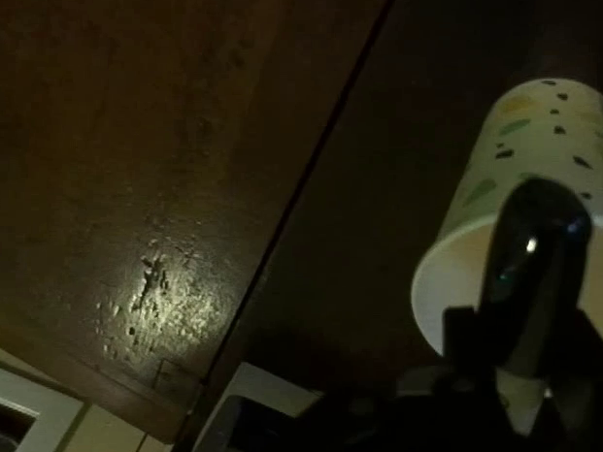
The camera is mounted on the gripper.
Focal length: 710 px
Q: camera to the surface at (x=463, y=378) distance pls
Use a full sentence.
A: From where the picture was taken, the surface at (x=463, y=378) is about 4.9 in away.
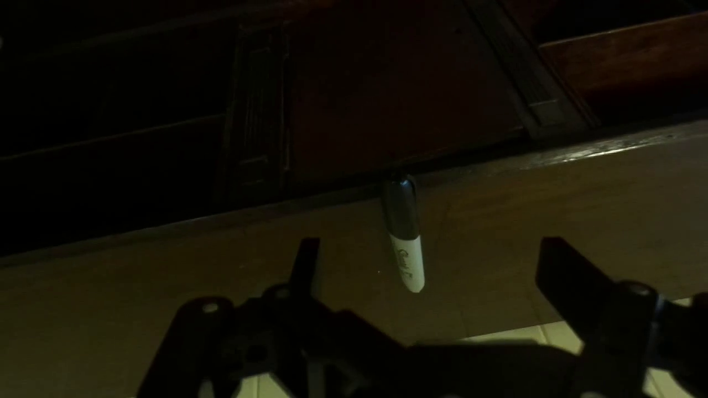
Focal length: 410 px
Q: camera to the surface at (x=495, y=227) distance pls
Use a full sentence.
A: From where the picture was taken, the surface at (x=495, y=227) is about 10.8 in away.
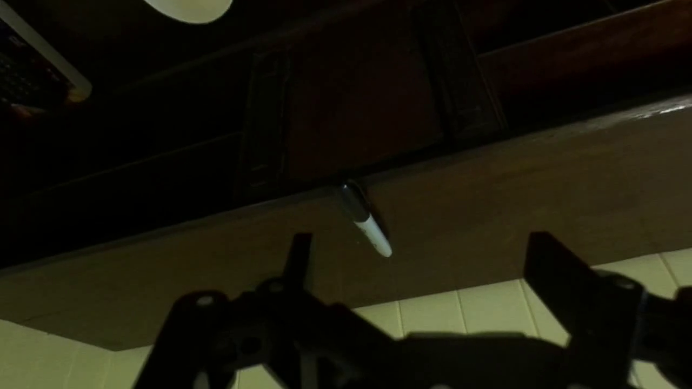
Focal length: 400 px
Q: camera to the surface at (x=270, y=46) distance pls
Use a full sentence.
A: From where the picture was taken, the surface at (x=270, y=46) is about 19.0 in away.
